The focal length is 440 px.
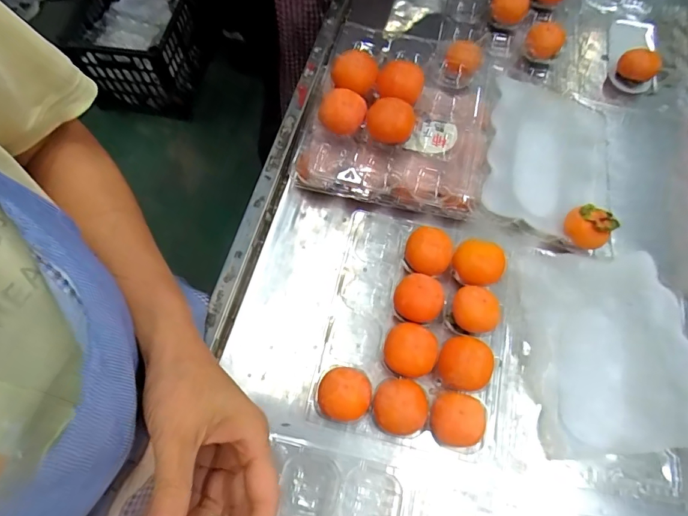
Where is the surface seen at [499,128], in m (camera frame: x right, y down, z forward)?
(0.178, -0.149, 0.506)

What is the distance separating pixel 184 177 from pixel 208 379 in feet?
4.72

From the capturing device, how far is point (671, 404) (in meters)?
0.41

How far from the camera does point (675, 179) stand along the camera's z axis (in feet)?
1.81

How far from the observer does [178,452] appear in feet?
0.78

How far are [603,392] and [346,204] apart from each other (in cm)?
32.6

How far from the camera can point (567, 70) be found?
23.73 inches

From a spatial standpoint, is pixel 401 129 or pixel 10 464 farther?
pixel 401 129

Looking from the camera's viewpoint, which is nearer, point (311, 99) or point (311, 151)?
point (311, 151)

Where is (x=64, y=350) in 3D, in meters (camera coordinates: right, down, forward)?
(-0.136, 0.045, 0.218)

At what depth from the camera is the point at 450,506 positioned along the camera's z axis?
0.40 m

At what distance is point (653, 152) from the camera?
1.862ft

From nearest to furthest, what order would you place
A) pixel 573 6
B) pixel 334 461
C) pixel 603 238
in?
pixel 334 461 → pixel 603 238 → pixel 573 6

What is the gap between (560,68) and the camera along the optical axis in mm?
614

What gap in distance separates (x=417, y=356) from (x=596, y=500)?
0.655ft

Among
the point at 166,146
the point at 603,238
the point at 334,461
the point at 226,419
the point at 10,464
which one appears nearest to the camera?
the point at 10,464

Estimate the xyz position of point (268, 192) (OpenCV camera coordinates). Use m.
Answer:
(-0.084, -0.073, 0.493)

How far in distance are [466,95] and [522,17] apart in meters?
0.21

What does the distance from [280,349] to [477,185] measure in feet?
0.88

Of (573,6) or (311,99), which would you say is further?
(573,6)

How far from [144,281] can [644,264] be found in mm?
484

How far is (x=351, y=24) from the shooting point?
0.53 meters

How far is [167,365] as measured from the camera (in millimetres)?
260
